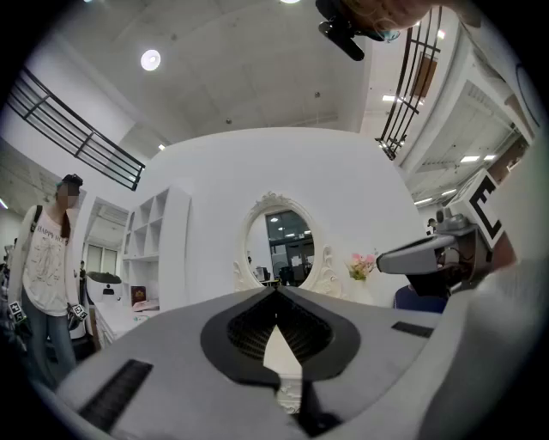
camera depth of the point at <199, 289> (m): 0.870
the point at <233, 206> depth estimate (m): 1.034
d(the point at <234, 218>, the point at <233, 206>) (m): 0.109
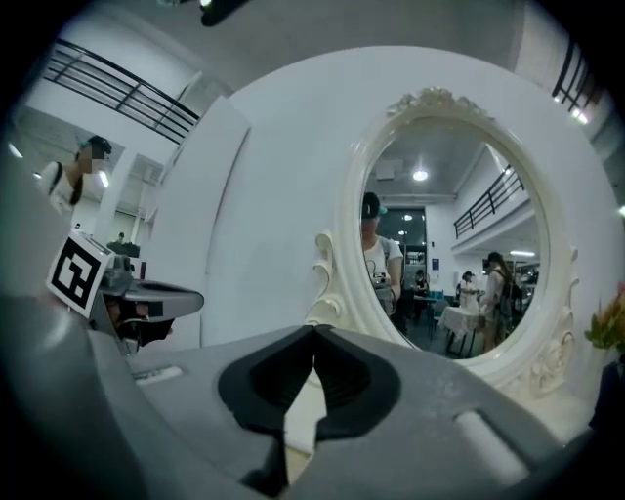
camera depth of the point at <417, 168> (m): 0.288
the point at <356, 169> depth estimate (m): 0.288
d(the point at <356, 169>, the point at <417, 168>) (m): 0.161
